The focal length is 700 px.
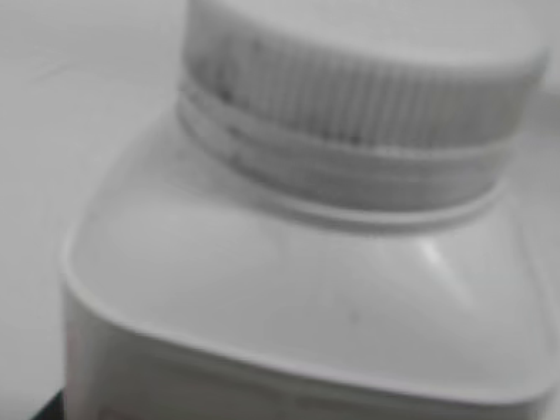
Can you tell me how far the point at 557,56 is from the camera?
49.1 cm

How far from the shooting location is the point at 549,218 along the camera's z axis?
0.30m

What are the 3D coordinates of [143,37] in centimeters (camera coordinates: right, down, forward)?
(-8.5, -10.7, 43.7)

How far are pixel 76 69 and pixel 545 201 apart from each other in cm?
24.9

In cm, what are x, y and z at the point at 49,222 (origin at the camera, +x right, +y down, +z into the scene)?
(-8.5, 0.5, 25.5)

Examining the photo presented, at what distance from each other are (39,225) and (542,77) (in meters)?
0.33

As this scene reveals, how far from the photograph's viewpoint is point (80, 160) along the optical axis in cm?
29.8

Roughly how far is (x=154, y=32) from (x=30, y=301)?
27.1cm

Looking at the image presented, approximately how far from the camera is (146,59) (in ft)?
1.33

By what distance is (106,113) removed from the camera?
33.9cm

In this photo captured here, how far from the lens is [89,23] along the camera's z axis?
44.9 centimetres

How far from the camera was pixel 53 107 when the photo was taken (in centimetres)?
33.9

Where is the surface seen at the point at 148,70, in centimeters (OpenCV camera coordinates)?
(-7.4, -7.8, 39.3)

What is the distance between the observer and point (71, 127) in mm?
322

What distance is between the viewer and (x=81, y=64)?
0.39 metres
